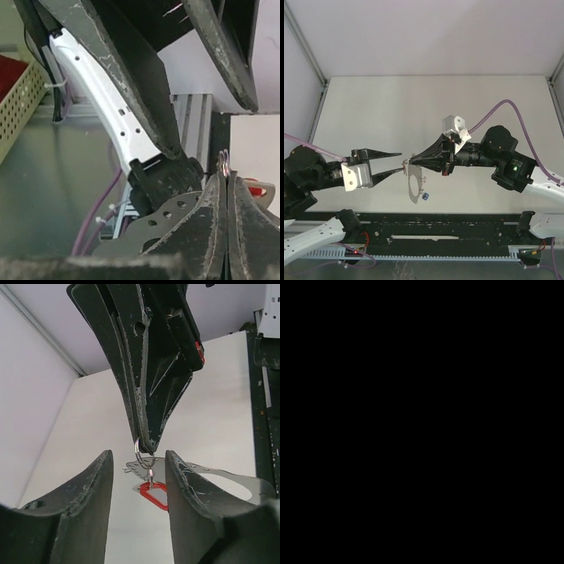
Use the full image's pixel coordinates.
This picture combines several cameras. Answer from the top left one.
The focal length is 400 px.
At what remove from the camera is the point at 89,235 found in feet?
1.99

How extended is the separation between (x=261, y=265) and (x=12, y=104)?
74.7 centimetres

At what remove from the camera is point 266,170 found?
2.040 feet

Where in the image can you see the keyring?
(224, 163)

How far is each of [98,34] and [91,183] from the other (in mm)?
539

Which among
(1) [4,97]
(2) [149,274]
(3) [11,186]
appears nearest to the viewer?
(2) [149,274]

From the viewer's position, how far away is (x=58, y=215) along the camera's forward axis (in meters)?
0.65

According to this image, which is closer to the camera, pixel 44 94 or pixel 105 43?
pixel 105 43

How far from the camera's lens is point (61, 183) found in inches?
27.25

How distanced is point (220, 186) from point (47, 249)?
520 millimetres

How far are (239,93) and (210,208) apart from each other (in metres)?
0.05

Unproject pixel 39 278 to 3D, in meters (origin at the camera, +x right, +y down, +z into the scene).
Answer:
(-0.008, 0.012, 0.035)

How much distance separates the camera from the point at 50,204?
2.177 ft

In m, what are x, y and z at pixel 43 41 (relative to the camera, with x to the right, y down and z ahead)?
(-0.117, -0.124, 0.539)

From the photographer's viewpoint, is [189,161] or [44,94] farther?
[44,94]

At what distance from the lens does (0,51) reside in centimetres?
90.2

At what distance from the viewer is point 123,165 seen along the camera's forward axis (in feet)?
1.62

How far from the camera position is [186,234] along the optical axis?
0.298 ft

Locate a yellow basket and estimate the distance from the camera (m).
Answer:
[8, 116], 0.762 m
